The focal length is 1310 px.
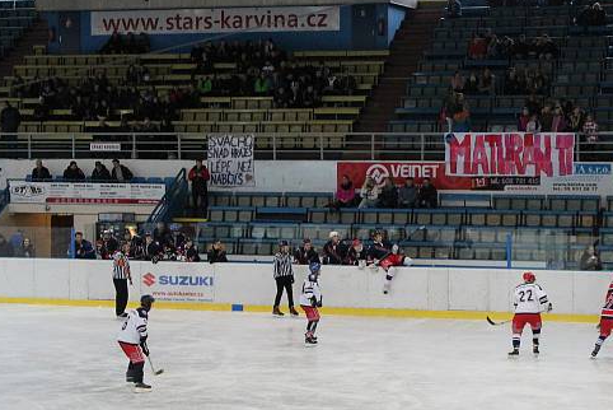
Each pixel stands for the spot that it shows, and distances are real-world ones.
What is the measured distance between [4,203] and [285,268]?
9.89 metres

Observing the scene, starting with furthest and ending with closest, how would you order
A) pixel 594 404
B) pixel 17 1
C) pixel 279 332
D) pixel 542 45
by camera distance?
pixel 17 1, pixel 542 45, pixel 279 332, pixel 594 404

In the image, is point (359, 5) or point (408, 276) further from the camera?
point (359, 5)

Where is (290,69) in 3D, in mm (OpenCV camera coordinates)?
(-417, -3584, 34869)

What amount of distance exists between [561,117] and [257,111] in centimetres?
847

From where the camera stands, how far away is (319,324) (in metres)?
23.3

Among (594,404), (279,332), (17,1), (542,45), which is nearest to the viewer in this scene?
(594,404)

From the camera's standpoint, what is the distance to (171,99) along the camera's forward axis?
34296 mm

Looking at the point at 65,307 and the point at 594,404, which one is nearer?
the point at 594,404

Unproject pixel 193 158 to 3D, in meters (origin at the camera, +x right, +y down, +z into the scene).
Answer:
(-2.68, -1.11, 31.53)

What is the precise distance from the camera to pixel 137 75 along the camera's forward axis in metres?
36.4

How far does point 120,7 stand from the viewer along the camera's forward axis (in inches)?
1544

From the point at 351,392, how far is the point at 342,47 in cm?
2246

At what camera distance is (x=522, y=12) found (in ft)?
118

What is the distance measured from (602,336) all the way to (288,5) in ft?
69.6

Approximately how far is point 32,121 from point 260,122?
21.4 feet

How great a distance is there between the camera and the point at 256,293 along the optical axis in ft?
83.1

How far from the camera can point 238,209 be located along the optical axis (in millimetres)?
28458

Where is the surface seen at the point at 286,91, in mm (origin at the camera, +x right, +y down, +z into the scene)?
(-502, -2920, 33801)

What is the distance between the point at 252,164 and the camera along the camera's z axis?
97.7 ft

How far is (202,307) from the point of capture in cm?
2568

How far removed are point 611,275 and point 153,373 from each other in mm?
9325
